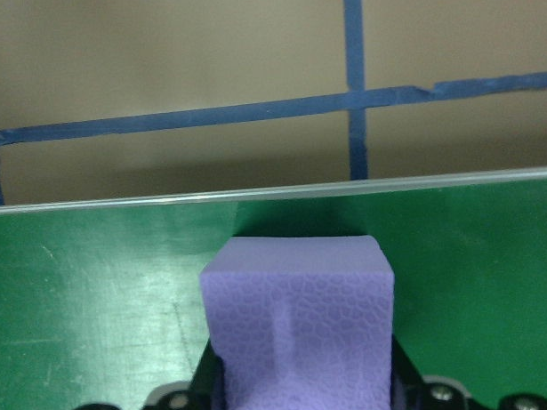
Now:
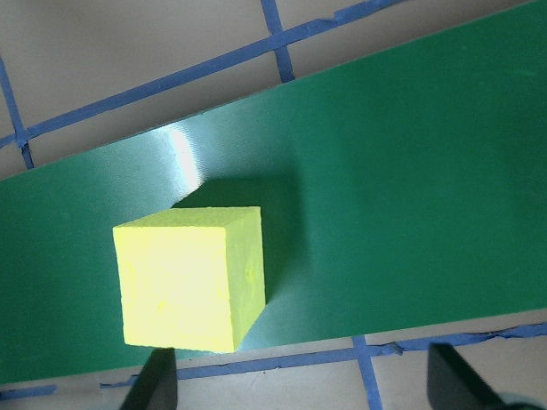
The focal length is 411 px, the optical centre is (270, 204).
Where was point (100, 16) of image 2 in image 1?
[129, 14]
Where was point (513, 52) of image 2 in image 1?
out of view
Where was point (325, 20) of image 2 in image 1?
[421, 89]
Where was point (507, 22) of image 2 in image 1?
out of view
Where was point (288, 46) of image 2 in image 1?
[367, 110]
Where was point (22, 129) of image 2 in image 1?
out of view
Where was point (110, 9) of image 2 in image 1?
[144, 8]
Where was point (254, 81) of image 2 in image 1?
[315, 142]
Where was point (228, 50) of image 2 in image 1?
[289, 96]
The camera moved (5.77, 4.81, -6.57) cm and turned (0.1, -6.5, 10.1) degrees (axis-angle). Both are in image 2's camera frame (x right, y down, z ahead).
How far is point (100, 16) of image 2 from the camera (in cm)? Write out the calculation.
Match in image 1: (129, 14)
Lens distortion: small
Without the rotation = (129, 14) rotated by (-0.1, 6.5, -10.1) degrees = (150, 44)
Shift in x = 150 − 100 = 50 px
Pixels from centre = 150 − 270 = -120 px
Depth = (focal length × move right − pixels from centre × move ahead) / shift = (411 × 5.77 − (-120) × (-6.57)) / 50 = (2371.47 − 788.4) / 50 = 1583.07 / 50 = 31.7 cm
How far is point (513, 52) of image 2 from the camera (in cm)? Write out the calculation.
Match in image 1: out of view, so can't triangulate
Depth by eye ≈ 19.8 cm
